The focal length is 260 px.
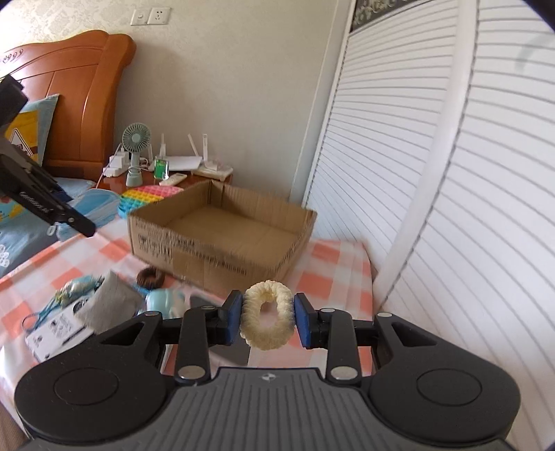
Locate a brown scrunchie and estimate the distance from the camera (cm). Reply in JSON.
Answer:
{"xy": [151, 277], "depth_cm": 36.5}

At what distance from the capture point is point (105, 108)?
0.737m

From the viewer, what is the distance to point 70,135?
0.742 m

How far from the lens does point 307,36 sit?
32.49 inches

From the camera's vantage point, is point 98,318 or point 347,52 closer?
point 98,318

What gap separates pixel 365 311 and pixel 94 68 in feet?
3.917

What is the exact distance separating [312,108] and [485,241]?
94.1 cm

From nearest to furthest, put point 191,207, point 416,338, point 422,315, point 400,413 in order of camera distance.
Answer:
point 400,413 → point 416,338 → point 422,315 → point 191,207

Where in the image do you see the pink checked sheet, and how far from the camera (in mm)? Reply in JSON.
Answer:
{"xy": [333, 263], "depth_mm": 496}

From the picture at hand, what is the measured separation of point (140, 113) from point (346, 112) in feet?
2.764

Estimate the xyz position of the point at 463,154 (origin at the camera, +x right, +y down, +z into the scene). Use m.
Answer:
(0.268, -0.114, 0.264)

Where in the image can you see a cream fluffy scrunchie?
[266, 319]

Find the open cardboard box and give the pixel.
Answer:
[222,243]

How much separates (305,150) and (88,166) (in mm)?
908

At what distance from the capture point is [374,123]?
0.588 meters

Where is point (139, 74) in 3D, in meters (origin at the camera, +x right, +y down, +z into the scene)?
(-0.549, -0.702, 0.838)

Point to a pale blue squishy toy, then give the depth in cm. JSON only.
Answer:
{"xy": [163, 299], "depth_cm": 28.5}

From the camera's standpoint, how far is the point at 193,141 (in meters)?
1.019

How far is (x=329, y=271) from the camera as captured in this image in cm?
47.1

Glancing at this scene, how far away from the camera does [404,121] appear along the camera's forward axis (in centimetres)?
45.2

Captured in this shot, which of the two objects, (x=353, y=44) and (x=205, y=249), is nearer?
(x=205, y=249)

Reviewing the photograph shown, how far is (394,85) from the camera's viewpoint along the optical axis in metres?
0.485

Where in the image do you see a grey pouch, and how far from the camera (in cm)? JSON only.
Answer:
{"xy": [111, 301], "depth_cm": 26.8}
